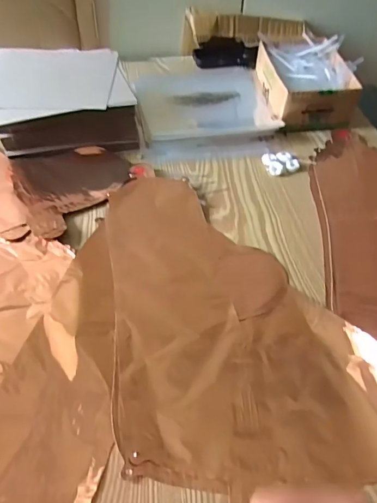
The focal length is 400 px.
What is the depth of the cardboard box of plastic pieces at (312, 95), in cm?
68.1
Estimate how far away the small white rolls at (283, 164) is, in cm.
59.4
